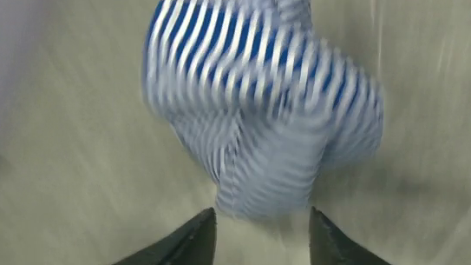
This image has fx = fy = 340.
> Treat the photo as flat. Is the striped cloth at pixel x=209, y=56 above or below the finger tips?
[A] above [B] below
[A]
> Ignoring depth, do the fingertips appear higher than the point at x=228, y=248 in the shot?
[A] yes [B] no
[A]
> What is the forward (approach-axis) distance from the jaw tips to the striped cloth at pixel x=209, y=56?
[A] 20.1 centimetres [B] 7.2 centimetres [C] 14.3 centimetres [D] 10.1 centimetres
[B]
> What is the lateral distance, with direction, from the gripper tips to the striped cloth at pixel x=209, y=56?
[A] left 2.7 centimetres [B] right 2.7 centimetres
[A]
